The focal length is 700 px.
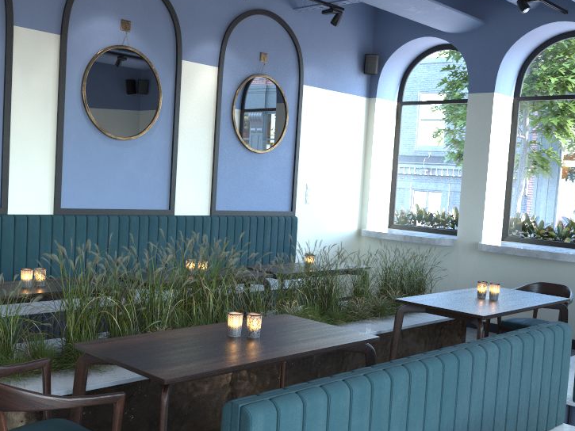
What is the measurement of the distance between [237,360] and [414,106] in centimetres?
675

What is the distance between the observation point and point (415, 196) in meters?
9.25

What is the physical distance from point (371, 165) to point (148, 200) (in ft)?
11.3

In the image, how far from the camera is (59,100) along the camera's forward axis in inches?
234

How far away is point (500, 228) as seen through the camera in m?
8.37

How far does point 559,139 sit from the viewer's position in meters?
7.98

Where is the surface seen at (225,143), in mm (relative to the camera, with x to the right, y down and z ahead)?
(-653, -755, 7402)

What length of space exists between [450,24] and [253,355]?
5.77 meters

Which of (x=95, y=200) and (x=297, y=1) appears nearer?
(x=95, y=200)

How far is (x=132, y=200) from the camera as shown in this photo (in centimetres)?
660

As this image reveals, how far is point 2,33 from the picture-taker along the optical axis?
5575 millimetres

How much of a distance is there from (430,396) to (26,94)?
4495mm

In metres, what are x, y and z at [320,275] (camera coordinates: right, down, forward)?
(0.25, 0.47, 5.53)

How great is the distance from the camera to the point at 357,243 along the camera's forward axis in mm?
9214

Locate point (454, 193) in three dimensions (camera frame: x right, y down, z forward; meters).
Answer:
(2.08, -0.27, 8.86)

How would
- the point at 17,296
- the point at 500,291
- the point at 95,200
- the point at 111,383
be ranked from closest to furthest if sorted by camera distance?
the point at 111,383 → the point at 17,296 → the point at 500,291 → the point at 95,200

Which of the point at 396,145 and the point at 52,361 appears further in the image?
the point at 396,145

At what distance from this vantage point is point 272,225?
7.90 meters

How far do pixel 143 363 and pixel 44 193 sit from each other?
3.41 metres

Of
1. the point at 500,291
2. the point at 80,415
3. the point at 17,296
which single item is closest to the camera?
the point at 80,415

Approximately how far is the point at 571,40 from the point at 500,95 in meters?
0.93

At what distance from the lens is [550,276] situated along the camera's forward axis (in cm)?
752

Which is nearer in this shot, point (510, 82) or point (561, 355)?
point (561, 355)
